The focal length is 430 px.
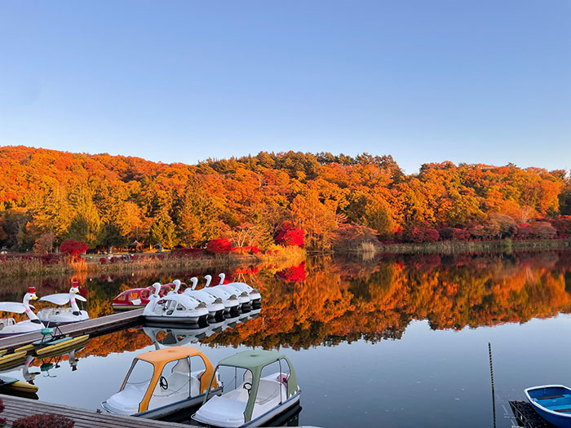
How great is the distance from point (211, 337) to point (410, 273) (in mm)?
18433

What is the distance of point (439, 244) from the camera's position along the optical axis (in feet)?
177

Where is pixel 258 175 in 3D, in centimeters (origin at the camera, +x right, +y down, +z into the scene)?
(-397, -557, 6238)

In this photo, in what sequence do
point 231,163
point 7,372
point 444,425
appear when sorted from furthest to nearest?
1. point 231,163
2. point 7,372
3. point 444,425

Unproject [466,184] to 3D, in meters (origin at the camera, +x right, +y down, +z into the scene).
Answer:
(29.47, -4.77, 69.69)

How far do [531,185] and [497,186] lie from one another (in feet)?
17.2

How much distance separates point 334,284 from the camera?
23891 mm

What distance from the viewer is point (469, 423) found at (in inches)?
275

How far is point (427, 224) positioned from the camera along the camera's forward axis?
5722 centimetres

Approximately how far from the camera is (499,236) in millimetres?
56844

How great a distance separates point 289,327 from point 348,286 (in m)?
9.56

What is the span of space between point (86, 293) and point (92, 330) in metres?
8.77

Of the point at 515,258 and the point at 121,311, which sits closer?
the point at 121,311

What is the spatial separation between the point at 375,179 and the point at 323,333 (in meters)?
53.4

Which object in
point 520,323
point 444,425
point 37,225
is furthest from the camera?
point 37,225

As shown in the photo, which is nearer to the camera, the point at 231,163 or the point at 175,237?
the point at 175,237

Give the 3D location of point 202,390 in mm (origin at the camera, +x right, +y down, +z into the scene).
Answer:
(-1477, 3158, 7656)

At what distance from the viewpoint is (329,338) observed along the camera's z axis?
12.6 meters

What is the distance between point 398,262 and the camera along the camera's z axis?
37.8 meters

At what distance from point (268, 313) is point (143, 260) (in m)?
18.7

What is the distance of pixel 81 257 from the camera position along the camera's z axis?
1277 inches

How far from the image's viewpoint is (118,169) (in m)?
64.6

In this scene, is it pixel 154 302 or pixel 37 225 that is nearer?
pixel 154 302
